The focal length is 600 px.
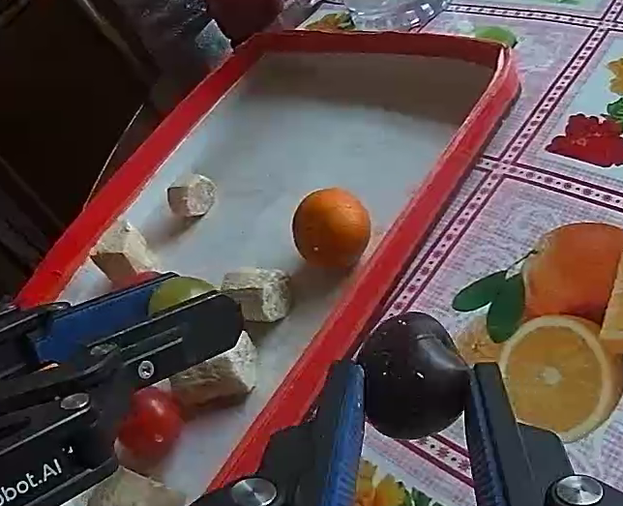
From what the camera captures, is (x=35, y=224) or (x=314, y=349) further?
(x=35, y=224)

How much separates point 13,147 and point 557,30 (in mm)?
1156

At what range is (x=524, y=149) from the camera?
0.260m

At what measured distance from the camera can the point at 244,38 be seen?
0.558 m

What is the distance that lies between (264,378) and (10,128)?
1119mm

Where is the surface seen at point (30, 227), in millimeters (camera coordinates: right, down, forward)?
(-649, -50, 1260)

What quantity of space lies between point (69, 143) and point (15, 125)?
0.131 m

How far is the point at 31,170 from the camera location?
1.198 metres

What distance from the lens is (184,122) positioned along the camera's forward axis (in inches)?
14.95

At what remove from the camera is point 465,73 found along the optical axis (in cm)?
29.2

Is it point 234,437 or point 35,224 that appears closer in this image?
point 234,437

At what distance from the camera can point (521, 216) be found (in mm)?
237

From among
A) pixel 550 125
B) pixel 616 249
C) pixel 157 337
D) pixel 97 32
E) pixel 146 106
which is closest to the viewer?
pixel 157 337

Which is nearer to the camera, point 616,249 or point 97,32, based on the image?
point 616,249

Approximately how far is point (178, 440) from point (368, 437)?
0.287 feet

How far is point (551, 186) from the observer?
0.784ft

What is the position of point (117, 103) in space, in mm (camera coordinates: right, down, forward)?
(-428, -315, 1216)

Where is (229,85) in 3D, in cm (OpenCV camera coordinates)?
(-5.8, -11.3, 39.5)

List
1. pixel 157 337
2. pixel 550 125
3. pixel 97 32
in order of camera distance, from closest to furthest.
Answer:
pixel 157 337 → pixel 550 125 → pixel 97 32

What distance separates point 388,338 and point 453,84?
8.13 inches

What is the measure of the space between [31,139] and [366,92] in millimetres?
1055

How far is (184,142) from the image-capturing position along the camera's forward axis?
0.382 m

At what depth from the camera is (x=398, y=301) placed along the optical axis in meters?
0.241
